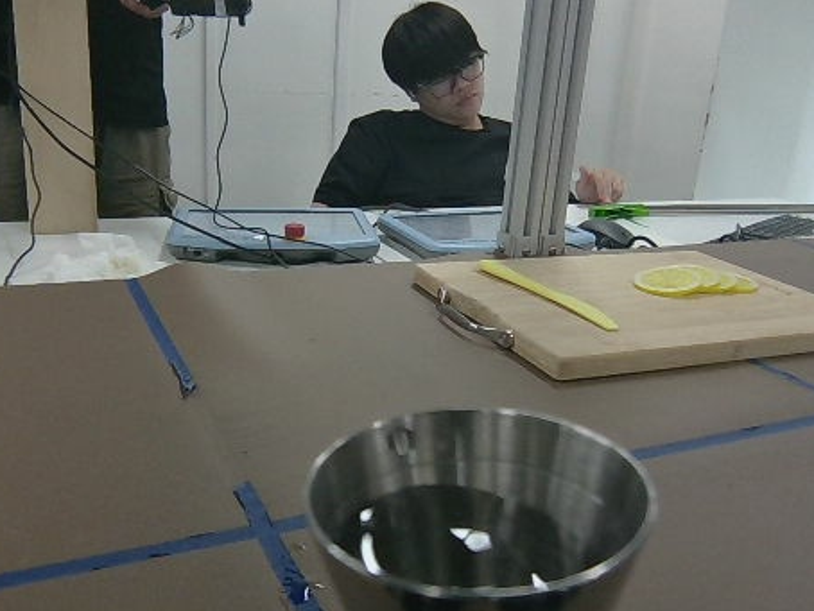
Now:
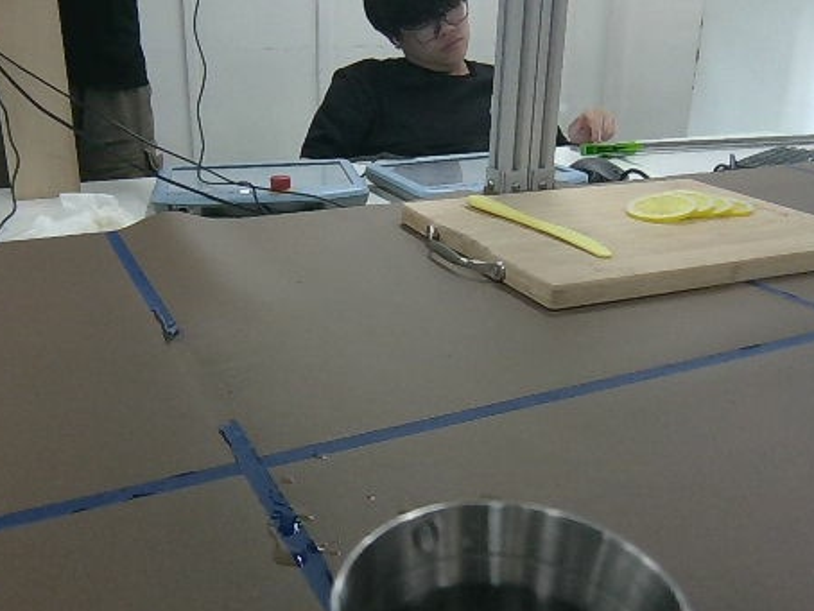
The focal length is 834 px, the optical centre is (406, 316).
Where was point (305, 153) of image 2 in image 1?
[318, 197]
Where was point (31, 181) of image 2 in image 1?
[50, 217]
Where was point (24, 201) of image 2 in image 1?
[42, 236]
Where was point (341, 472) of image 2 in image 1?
hidden
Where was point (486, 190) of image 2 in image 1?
[497, 253]
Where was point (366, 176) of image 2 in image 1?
[378, 226]
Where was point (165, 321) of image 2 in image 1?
[183, 376]
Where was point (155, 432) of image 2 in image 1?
[172, 491]
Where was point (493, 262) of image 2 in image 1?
[503, 330]
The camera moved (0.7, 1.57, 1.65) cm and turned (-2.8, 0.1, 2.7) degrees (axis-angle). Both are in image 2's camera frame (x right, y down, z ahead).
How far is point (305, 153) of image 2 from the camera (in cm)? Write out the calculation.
Match in image 1: (318, 197)
Lens distortion: small
Corrected for the turn = (318, 197) rotated by (2.8, -0.1, -2.7) degrees = (309, 159)
Disparity in y = 159 - 153 = 6 px, too small to triangulate
Depth by eye ~ 178.7 cm
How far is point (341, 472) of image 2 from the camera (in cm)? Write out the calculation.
Match in image 1: hidden, so can't triangulate
Depth by eye ~ 36.0 cm
